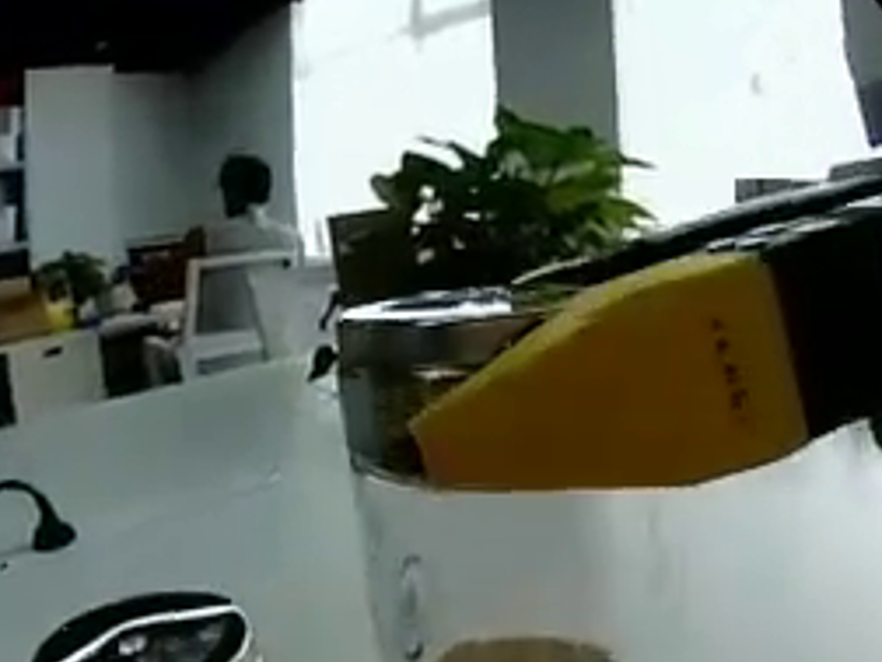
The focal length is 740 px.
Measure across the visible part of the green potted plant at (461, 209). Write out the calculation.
Actual span ≈ 38.9 cm
Opposite edges: (349, 247), (625, 155)
Span in pixels = sqrt((625 - 349)^2 + (247 - 155)^2) = 291 px
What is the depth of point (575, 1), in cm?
251.0
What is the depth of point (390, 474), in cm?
10.8
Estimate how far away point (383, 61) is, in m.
3.358
